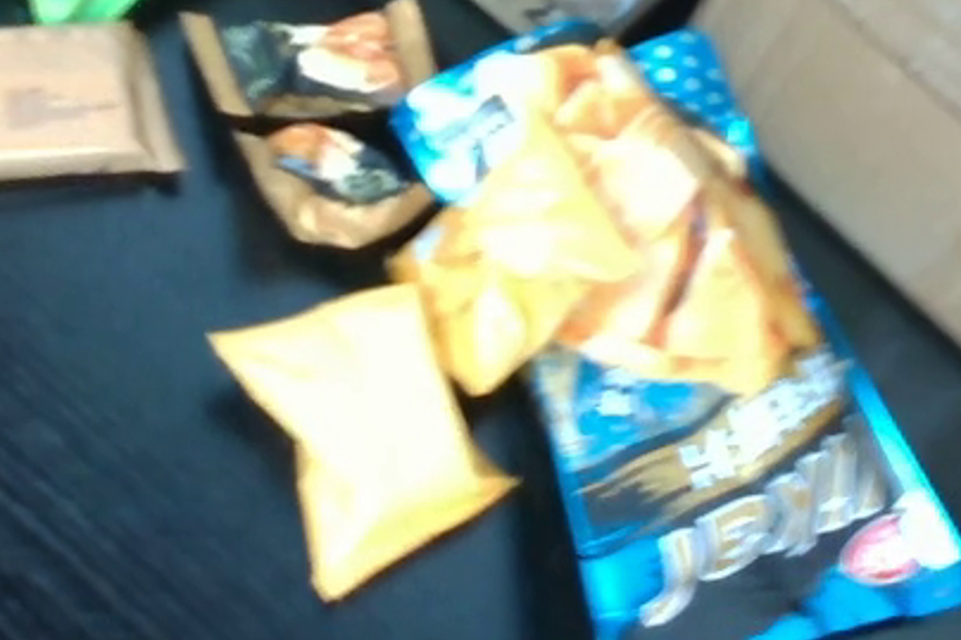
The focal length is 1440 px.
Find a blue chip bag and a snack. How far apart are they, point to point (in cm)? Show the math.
Blue chip bag: at (748, 526), depth ≈ 45.5 cm
Snack: at (393, 472), depth ≈ 45.4 cm
Difference across the image ≈ 11.3 cm
Depth difference = 45.5 − 45.4 = 0.1 cm
Straight-line distance = √(difference across the image² + depth difference²) = √(11.3² + 0.1²) = 11.3 cm
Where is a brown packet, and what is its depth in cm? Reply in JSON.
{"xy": [3, 103], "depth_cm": 48.8}
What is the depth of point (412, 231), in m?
0.521
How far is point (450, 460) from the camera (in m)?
0.464
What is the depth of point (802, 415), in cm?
47.9
